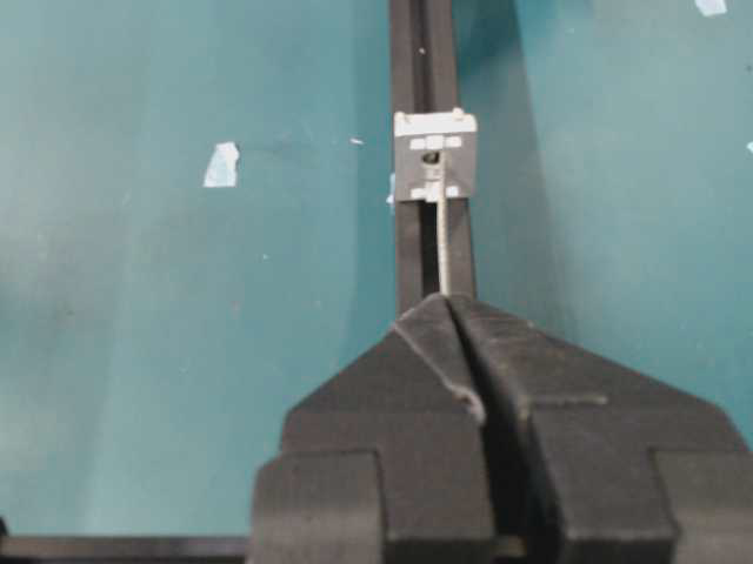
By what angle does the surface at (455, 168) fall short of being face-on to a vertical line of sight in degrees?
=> 89°
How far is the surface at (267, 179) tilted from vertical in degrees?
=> 90°
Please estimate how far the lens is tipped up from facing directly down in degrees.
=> 30°
